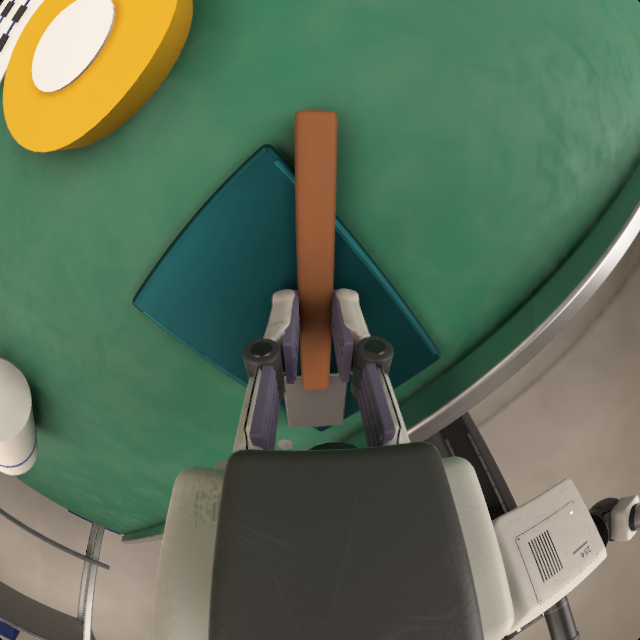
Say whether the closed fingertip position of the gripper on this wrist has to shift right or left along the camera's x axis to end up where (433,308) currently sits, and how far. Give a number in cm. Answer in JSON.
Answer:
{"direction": "right", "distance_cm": 7.7}

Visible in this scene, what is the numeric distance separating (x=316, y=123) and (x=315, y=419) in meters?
0.193

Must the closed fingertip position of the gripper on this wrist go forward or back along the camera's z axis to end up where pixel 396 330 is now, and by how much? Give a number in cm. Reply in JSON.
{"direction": "forward", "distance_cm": 3.0}

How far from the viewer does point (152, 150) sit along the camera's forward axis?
0.098 metres

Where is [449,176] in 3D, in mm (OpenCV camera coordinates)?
(71, -78, 123)

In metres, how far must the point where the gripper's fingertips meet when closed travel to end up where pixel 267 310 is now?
0.030

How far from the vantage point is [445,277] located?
0.517ft

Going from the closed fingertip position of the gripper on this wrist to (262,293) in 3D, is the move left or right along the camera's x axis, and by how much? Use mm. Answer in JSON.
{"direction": "left", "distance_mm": 29}

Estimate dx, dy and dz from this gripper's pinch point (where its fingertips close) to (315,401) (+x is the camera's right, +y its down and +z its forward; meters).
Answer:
(-0.001, 0.056, 0.053)

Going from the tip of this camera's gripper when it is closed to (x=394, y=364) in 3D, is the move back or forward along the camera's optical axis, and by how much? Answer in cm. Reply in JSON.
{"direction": "forward", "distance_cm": 4.6}

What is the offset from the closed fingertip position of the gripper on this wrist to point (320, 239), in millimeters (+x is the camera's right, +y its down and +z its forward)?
(2, -39, -15)

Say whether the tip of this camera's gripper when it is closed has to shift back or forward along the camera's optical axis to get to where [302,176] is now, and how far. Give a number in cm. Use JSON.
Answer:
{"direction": "back", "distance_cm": 3.2}

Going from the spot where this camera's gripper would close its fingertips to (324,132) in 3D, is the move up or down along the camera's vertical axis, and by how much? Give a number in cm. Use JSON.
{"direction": "up", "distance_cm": 8.0}

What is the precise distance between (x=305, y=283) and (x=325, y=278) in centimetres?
1.0

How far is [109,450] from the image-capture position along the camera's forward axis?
0.236 m

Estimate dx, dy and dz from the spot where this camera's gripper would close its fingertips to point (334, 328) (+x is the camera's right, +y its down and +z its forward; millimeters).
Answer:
(9, 2, 0)

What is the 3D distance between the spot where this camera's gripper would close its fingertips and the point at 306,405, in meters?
0.081

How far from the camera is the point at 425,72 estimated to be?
89 mm

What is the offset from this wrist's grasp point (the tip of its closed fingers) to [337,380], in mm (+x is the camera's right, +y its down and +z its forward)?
(14, 38, 43)
